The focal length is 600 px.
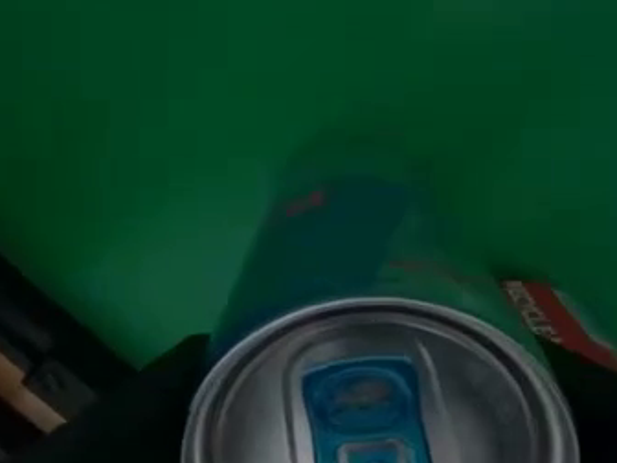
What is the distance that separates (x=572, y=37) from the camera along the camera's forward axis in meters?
0.181

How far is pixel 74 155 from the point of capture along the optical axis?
0.195 meters

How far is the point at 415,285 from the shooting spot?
0.076 meters

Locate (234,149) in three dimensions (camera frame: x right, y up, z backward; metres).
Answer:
(-0.024, 0.026, -0.193)

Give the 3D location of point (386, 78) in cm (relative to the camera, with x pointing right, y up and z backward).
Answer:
(2.4, 4.7, -18.6)

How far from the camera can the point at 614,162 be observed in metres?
0.190

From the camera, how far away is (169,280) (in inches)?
8.10

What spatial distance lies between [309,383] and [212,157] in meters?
0.130

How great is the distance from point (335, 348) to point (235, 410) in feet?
0.051

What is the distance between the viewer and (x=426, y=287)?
7.6 centimetres

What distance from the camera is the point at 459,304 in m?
0.074

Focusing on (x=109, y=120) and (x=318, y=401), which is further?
(x=109, y=120)

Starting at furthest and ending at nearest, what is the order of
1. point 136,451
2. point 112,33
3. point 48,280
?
1. point 48,280
2. point 112,33
3. point 136,451

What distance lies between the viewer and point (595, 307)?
203mm

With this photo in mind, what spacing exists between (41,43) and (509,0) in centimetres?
14.3

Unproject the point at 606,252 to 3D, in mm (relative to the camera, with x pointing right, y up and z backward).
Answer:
(98, -7, -198)

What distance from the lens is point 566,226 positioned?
7.72 inches

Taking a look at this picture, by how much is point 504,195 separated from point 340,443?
13.9 cm

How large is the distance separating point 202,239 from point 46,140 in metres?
0.060

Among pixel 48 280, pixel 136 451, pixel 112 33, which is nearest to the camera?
pixel 136 451

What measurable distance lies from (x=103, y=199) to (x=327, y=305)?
146mm

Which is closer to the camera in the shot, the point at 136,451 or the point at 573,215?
the point at 136,451

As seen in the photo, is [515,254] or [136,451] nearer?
[136,451]
